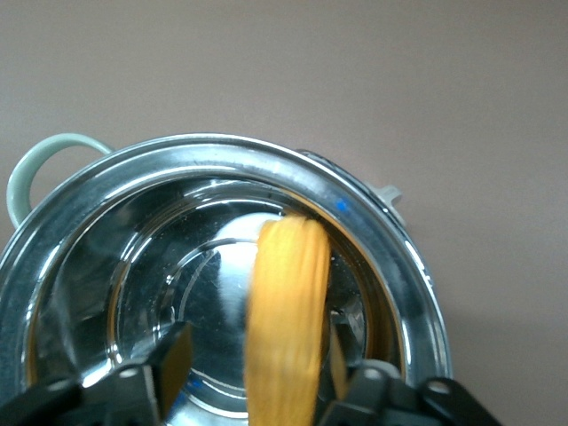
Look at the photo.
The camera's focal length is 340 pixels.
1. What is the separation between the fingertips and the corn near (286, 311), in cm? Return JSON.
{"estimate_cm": 1.7}
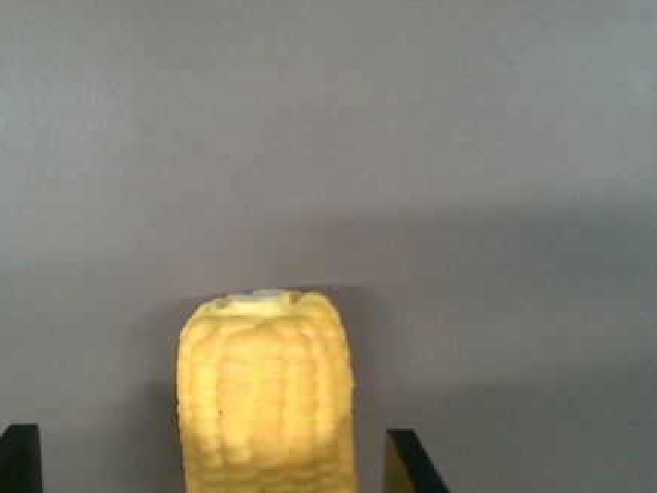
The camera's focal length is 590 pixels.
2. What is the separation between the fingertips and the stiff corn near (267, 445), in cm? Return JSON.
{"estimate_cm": 1.9}
